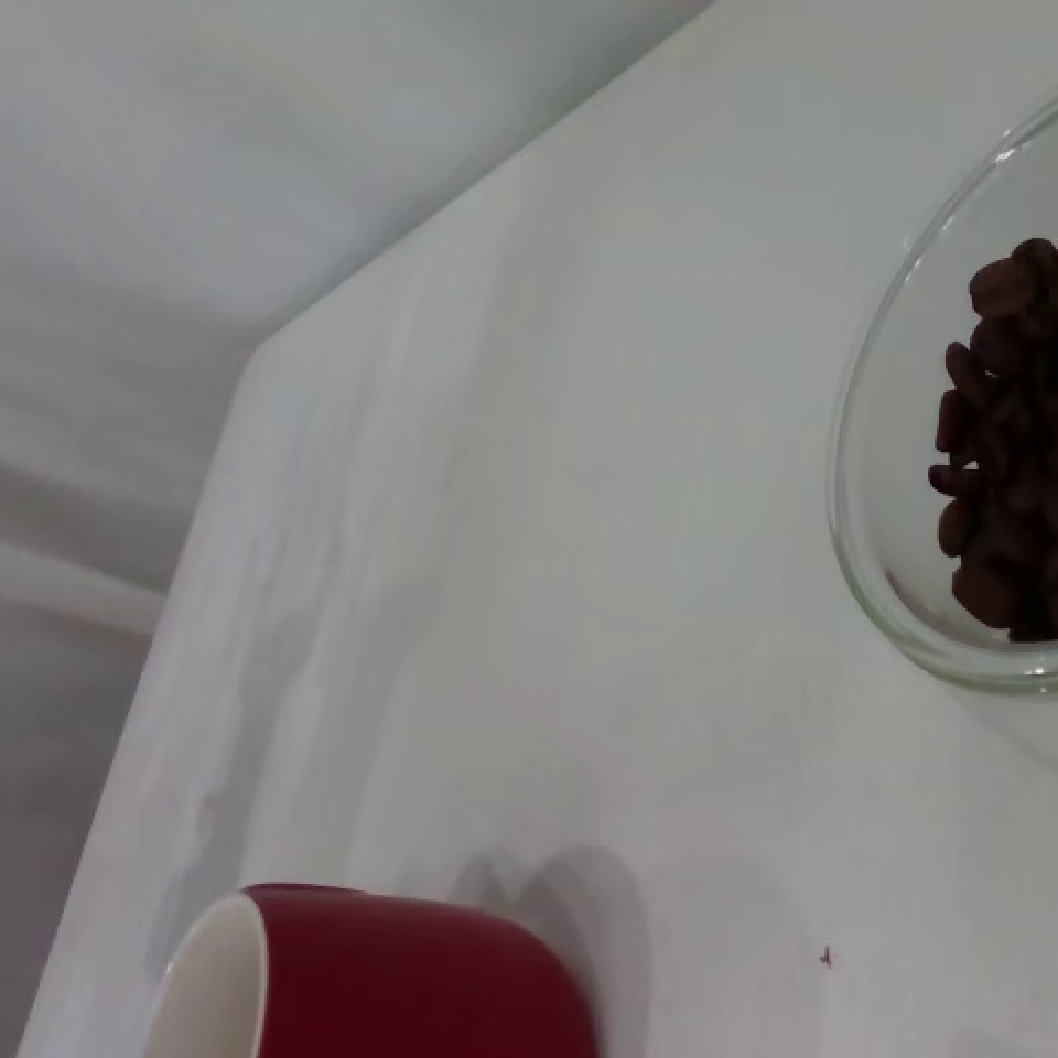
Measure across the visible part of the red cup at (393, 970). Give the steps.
True size ≈ 9.4 cm
Edges: (168, 970), (565, 970)
Size in pixels = 565 − 168 = 397 px
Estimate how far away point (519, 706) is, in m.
0.40
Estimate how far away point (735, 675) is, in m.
0.31
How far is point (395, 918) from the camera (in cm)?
31.4
